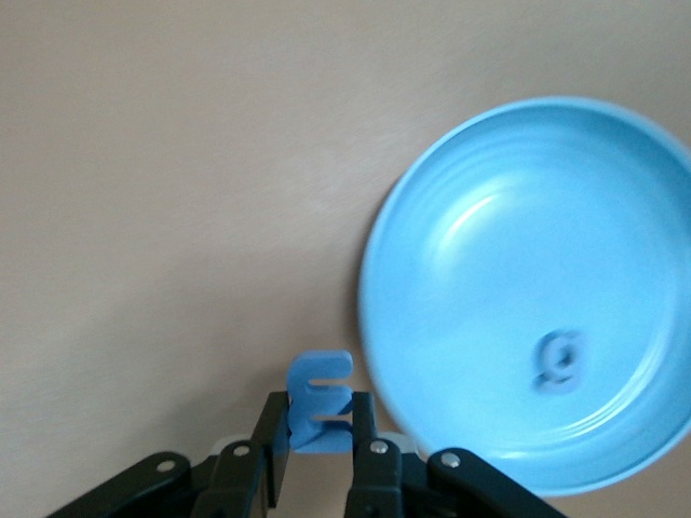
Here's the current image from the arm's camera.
1. Compared to the small blue letter at (320, 400), how much farther from the lens is the sky-blue plate at (474, 271) (centimeters)? Reply in plain English.
How much farther the sky-blue plate at (474, 271) is than the small blue letter at (320, 400) from the camera: 7.6 cm.
2. Next, the distance between the sky-blue plate at (474, 271) and the dark blue letter at (558, 359). (Unit: centimeters) Reply in plain English.
distance from the sky-blue plate at (474, 271) to the dark blue letter at (558, 359) is roughly 6.7 cm
3. Let me know whether the spot at pixel (322, 27) is farther from the camera than 15 cm.
Yes
4. What's the depth of the spot at pixel (364, 382) in this frame (centimeters)? Reply in plain English.
From the look of it, the spot at pixel (364, 382) is 22.2 cm from the camera.
5. Range to the dark blue letter at (558, 359) (centimeters)? Reply in plain English.
The estimated depth of the dark blue letter at (558, 359) from the camera is 22.4 cm.
6. Where along the depth axis is the spot at pixel (95, 290), counting from the camera (centimeters)? Reply in plain English.
The spot at pixel (95, 290) appears at a camera distance of 21.0 cm.
